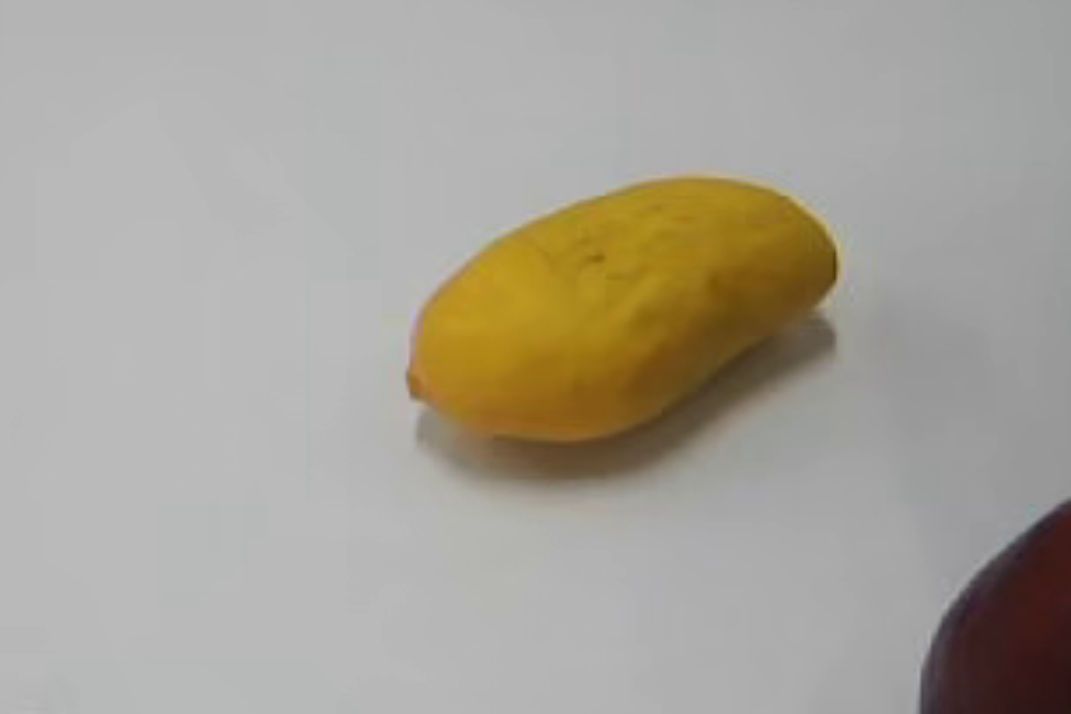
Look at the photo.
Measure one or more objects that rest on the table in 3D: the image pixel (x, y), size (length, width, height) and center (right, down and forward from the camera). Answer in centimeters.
- yellow mango: [596, 316], [11.4, 5.4, 5.1], [2.4, -0.7, 46.8] cm

